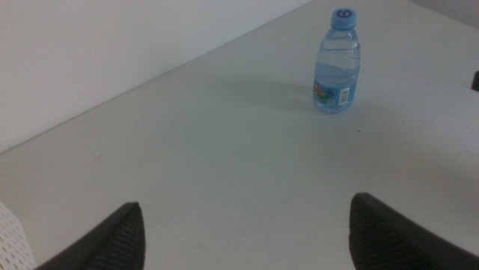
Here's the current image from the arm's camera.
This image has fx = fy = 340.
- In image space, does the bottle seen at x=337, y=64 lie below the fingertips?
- No.
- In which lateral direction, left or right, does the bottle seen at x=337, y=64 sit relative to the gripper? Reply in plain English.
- Right for the bottle seen at x=337, y=64.
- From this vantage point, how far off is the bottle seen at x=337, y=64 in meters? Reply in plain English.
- Looks like 0.481m.
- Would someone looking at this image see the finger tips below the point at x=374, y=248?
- No.
